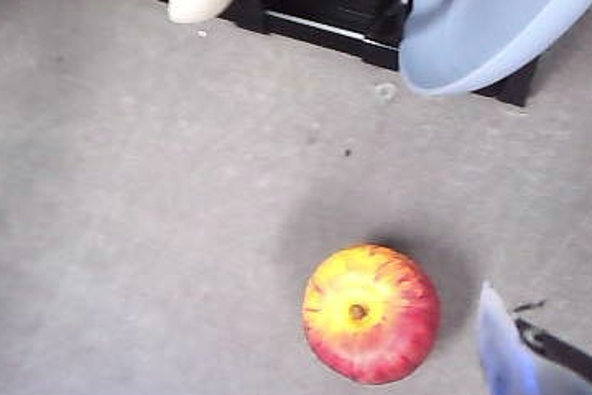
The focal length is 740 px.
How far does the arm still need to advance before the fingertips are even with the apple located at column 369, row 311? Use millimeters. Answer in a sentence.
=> Only counting the approach direction, the apple located at column 369, row 311 is forward of the fingertip plane by 206 millimetres.
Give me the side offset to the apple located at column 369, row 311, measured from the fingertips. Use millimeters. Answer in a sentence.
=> Compared with the fingertips, the apple located at column 369, row 311 sits off to the side by 70 millimetres to the right.
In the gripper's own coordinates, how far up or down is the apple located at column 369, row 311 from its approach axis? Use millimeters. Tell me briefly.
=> It's 123 millimetres down.
